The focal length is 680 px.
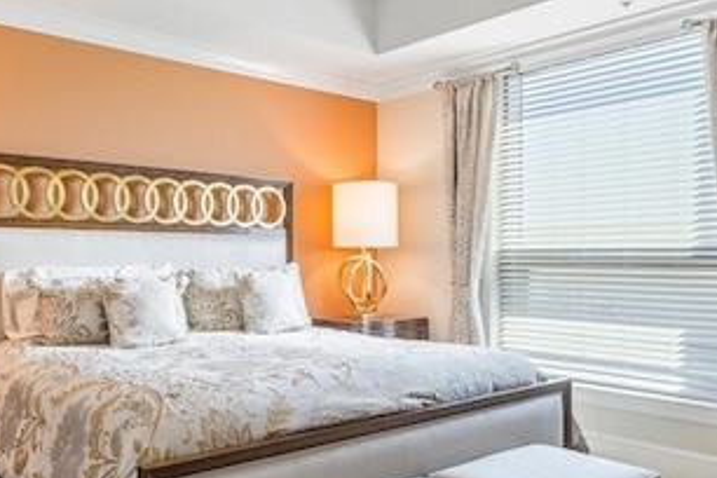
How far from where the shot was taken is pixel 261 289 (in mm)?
3926

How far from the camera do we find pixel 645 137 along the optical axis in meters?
3.98

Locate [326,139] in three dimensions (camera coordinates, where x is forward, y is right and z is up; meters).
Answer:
(5.15, -0.24, 0.74)

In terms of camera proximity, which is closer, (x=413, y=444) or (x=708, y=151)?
(x=413, y=444)

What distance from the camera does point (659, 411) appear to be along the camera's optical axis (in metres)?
3.82

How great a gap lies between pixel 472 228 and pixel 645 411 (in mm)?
1577

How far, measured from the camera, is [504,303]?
4.69 m

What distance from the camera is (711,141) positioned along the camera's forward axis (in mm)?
3613

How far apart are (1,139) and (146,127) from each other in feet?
2.76

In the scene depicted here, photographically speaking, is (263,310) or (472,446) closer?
(472,446)

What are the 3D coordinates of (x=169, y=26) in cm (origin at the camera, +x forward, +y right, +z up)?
(405, -112, 124)

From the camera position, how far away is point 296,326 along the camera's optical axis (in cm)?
402

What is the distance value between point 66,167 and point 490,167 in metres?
2.68

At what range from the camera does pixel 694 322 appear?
3753 millimetres

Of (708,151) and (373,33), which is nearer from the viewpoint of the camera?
(708,151)

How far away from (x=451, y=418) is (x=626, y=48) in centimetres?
262

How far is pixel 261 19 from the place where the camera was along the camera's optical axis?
3.97m

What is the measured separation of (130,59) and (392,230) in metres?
2.06

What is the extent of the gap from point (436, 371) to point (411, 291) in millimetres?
2507

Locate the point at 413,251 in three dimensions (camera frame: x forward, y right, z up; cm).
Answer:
(520, 42, -11)

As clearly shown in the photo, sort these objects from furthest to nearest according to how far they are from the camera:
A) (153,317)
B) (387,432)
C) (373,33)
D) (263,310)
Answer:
(373,33) > (263,310) > (153,317) > (387,432)

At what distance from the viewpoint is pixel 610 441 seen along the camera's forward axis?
4040 mm

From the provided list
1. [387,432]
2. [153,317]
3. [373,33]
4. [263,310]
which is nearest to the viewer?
[387,432]
